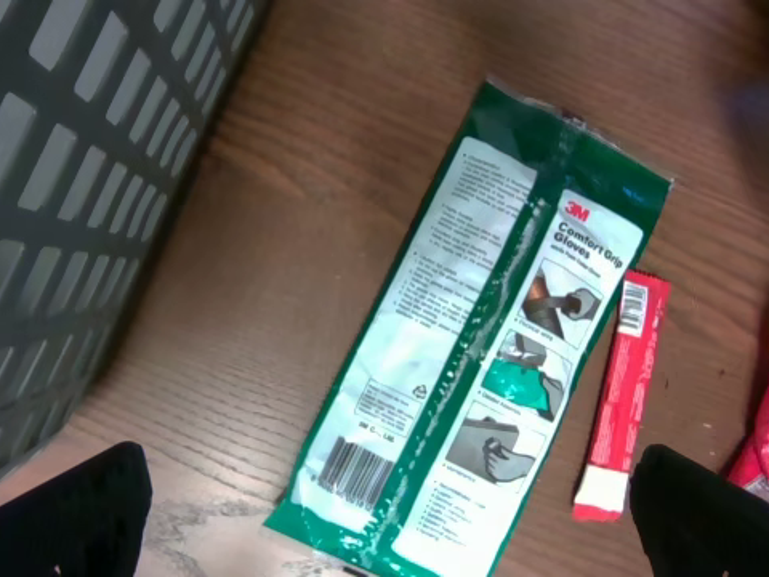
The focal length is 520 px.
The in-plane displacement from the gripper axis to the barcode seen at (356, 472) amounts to 1 inch left and 6 inches down.
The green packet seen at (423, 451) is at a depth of 12 inches.
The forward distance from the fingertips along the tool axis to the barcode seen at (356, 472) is 6 inches.
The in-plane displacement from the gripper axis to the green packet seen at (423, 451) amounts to 1 inch right and 6 inches down.
